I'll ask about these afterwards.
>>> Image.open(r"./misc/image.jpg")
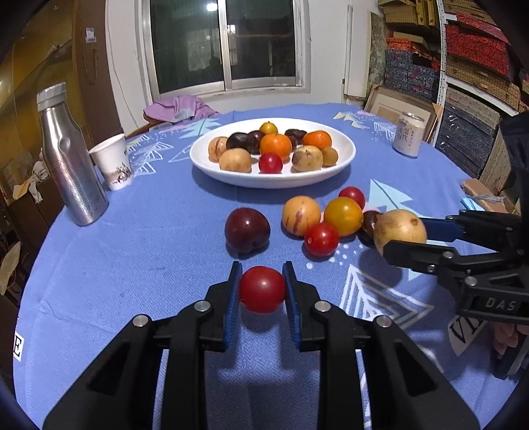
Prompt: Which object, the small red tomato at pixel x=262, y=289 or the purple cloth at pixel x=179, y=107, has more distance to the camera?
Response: The purple cloth is further.

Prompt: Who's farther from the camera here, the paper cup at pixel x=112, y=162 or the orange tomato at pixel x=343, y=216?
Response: The paper cup, I'd say.

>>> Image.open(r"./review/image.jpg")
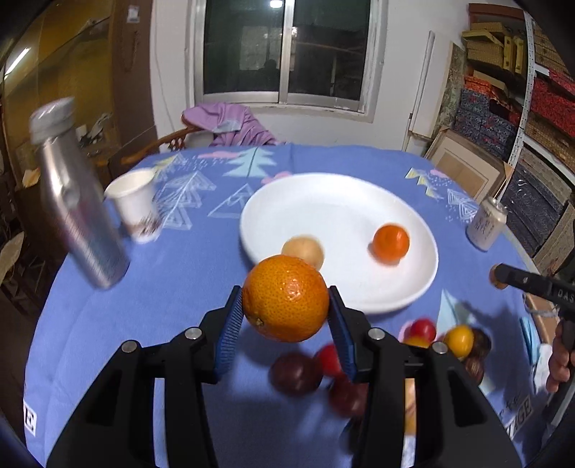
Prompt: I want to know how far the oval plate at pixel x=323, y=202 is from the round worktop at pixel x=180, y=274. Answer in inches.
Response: 9 inches or so.

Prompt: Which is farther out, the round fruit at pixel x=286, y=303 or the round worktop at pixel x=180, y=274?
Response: Farther: the round worktop

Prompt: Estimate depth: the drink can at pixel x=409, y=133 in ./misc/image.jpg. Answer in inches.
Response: Approximately 12 inches.

